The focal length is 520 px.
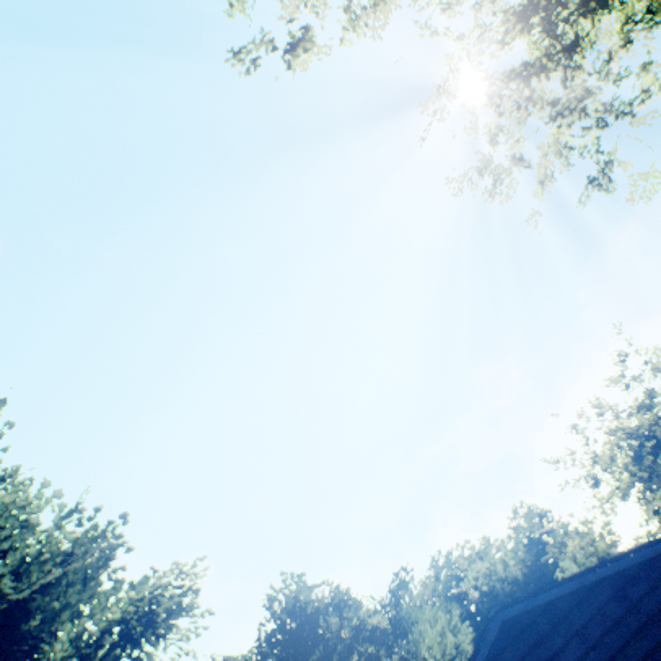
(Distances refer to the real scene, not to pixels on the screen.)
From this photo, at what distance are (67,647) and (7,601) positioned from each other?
13.4 ft

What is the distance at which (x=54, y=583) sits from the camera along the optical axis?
26.7 metres

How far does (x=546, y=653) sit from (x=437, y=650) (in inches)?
1511

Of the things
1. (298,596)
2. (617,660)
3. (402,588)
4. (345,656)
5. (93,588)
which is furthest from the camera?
(402,588)

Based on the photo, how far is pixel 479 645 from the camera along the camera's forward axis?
25.9ft

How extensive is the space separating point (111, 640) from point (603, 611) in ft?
96.8

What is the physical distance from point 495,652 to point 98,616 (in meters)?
28.6

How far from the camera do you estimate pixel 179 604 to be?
29.8 m

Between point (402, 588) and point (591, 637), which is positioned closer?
point (591, 637)

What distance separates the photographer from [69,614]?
86.4ft

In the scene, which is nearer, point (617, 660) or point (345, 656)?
point (617, 660)

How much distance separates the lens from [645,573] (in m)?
7.71

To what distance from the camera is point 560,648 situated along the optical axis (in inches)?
306

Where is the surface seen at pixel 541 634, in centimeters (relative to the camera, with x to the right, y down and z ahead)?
(358, 514, 801)

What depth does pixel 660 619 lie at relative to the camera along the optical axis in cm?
730

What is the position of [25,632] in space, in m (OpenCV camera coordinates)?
(-13.77, 14.00, 24.37)

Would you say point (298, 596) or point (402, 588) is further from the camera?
point (402, 588)

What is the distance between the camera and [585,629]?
25.4 ft

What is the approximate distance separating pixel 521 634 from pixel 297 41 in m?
14.3

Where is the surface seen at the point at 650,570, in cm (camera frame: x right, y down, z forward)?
(527, 396, 770)

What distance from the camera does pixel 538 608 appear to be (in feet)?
27.0

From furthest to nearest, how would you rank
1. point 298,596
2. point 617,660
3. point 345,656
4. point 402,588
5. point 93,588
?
1. point 402,588
2. point 298,596
3. point 345,656
4. point 93,588
5. point 617,660

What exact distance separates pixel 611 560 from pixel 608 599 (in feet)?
2.68
